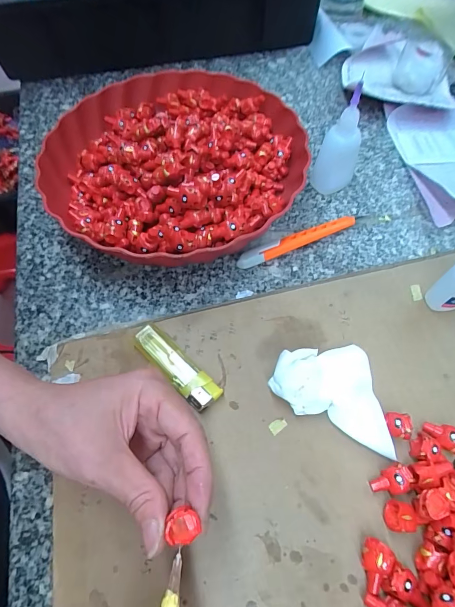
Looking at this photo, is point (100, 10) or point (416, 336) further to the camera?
point (100, 10)

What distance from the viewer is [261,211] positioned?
307 mm

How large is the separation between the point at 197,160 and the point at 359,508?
1.002 ft

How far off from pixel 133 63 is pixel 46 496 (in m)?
0.500

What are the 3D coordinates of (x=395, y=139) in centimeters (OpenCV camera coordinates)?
(19.2, -18.8, 41.2)

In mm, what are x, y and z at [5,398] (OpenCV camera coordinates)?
(-129, 55, 209)

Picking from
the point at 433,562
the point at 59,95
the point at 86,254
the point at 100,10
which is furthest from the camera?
the point at 59,95

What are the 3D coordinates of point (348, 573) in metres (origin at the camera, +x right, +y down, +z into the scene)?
(0.072, 0.161, 0.214)

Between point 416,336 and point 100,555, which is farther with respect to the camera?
point 416,336

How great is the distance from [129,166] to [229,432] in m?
0.245

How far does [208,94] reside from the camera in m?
0.380

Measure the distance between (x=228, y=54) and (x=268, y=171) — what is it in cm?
25.9

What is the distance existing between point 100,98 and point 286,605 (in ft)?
1.528

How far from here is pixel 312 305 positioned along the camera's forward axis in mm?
298

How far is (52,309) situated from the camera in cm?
31.3

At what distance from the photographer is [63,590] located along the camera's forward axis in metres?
0.217

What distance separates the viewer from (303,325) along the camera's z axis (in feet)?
0.955

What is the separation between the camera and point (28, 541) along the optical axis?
232 mm

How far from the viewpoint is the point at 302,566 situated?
21.7 centimetres

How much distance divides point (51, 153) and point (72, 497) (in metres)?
0.299

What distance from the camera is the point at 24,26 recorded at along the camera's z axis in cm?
40.4

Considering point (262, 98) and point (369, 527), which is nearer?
point (369, 527)

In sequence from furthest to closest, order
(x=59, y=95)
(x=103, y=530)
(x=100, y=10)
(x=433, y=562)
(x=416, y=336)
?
(x=59, y=95) → (x=100, y=10) → (x=416, y=336) → (x=103, y=530) → (x=433, y=562)
